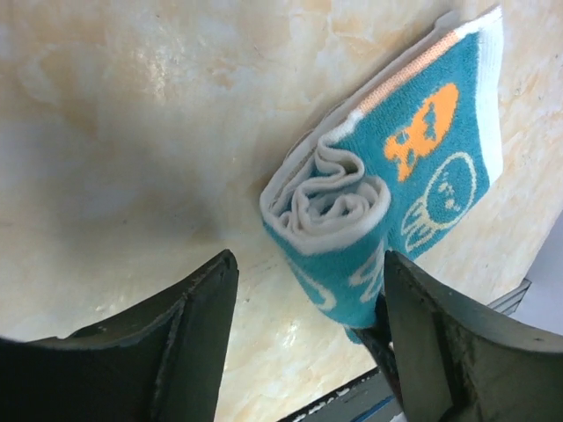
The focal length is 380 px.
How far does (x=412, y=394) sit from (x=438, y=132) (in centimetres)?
13.6

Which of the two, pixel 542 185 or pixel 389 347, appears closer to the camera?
pixel 389 347

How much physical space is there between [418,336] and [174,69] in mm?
103

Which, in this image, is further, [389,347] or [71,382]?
[389,347]

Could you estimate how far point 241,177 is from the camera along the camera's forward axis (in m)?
0.149

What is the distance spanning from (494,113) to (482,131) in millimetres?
13

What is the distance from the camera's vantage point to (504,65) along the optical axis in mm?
246

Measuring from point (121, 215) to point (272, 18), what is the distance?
0.267 feet

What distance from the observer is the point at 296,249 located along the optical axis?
0.143 m

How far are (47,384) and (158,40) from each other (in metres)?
0.091

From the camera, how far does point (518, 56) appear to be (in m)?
0.254

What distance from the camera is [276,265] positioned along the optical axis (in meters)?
0.187

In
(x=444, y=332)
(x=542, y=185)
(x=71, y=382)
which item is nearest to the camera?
(x=71, y=382)

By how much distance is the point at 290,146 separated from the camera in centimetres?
15.7

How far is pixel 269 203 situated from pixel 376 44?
0.084 metres

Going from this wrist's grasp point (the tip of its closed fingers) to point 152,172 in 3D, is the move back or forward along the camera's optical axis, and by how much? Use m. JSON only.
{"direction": "back", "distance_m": 0.024}

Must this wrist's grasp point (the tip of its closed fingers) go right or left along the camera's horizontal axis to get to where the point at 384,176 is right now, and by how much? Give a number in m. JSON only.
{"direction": "right", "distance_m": 0.038}

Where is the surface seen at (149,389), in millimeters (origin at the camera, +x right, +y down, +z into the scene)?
(-24, 33, 71)

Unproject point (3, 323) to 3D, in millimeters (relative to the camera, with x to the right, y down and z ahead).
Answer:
(-82, 34, 118)

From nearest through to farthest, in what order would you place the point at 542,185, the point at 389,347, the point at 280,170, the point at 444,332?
the point at 444,332 → the point at 280,170 → the point at 389,347 → the point at 542,185

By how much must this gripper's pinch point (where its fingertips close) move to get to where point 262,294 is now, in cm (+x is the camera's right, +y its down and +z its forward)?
(-2.0, 2.2, 4.2)

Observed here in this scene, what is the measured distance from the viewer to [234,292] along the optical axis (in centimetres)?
14.3

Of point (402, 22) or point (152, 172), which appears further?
point (402, 22)

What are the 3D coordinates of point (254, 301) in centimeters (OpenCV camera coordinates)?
(-1.3, 4.4, 18.9)

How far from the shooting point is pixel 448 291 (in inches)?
3.88

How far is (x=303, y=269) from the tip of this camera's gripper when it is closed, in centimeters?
0.4

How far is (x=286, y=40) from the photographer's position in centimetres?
13.3
